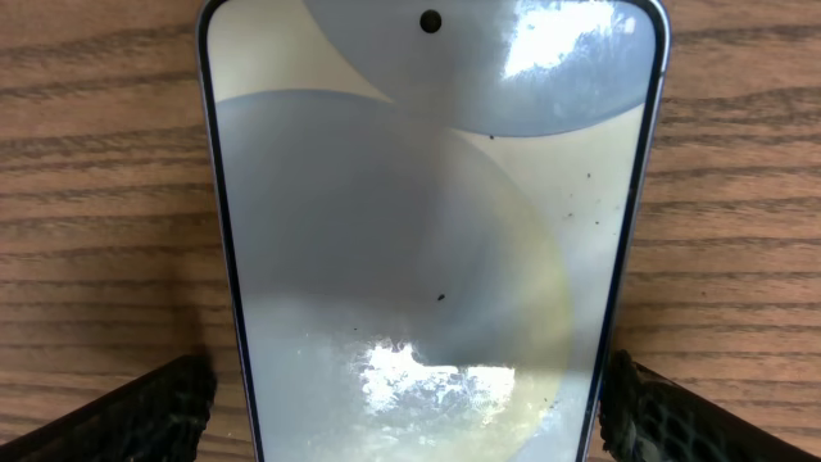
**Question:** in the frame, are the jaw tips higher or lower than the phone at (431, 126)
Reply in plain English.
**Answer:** The jaw tips are lower in the frame.

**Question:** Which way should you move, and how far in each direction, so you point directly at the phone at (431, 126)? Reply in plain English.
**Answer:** It needs 4 mm to the right and 57 mm up.

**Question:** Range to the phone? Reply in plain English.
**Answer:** I'd say 73 mm.

